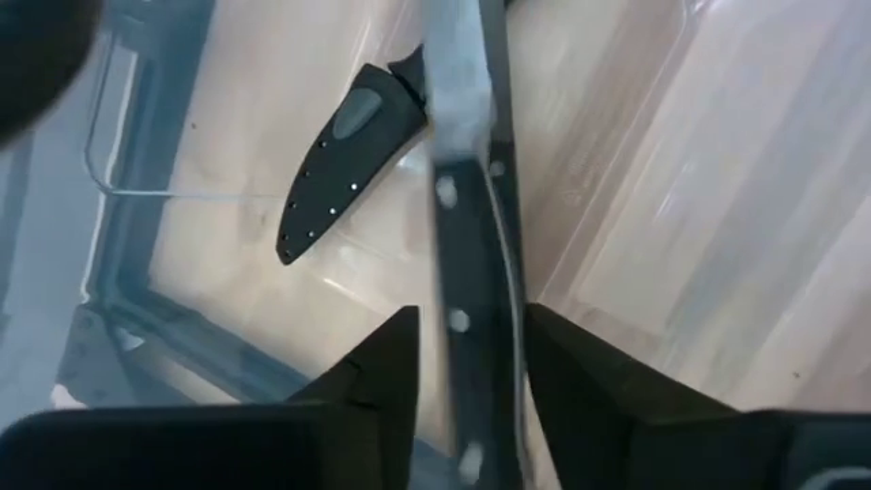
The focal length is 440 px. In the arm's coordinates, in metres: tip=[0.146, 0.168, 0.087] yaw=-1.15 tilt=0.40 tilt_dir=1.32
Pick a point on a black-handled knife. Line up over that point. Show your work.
Black-handled knife: at (463, 259)
Going straight down, the gripper lands at: (479, 325)
Offset right in the picture ≈ -0.003 m
Offset up in the picture ≈ 0.017 m
Picture right, in the arm's axes = (cos(yaw), sin(yaw)) = (cos(-1.15), sin(-1.15)) = (0.408, -0.913)
Picture up, in the arm's axes = (-sin(yaw), cos(yaw)) = (0.913, 0.408)
Move = offset right × picture right + offset up × picture up = -0.003 × (0.408, -0.913) + 0.017 × (0.913, 0.408) = (0.014, 0.010) m
New position = tip + move = (0.146, 0.168) + (0.014, 0.010) = (0.160, 0.178) m
Distance to move = √(0.014² + 0.010²) = 0.017 m
Lined up already (within 0.02 m)? 0.017 < 0.02, so yes
